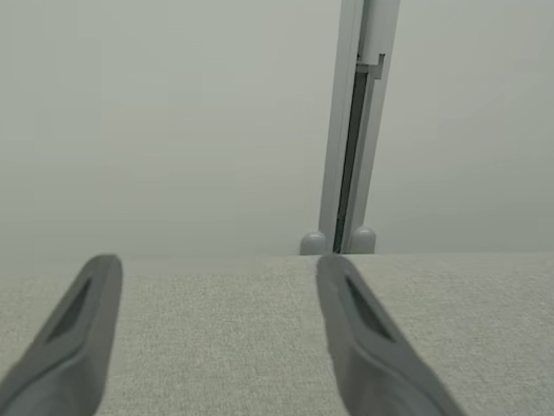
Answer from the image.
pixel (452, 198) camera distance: 33.2 inches.
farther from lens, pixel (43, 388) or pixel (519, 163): Pixel (519, 163).
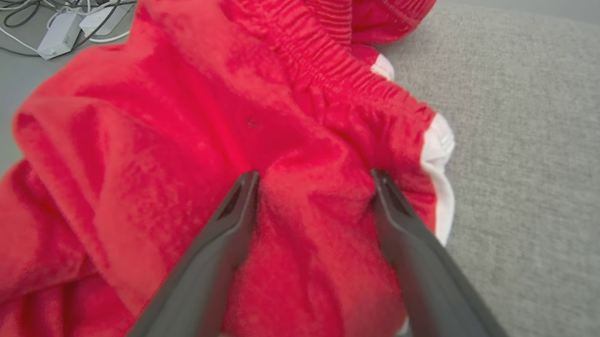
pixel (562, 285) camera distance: 3.1 inches.
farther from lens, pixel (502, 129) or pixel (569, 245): Pixel (502, 129).
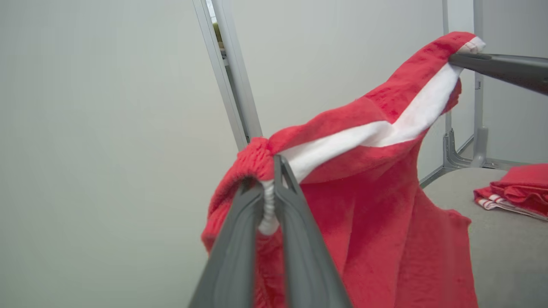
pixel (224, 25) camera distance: 19.5 inches.
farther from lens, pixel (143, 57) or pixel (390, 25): Pixel (390, 25).
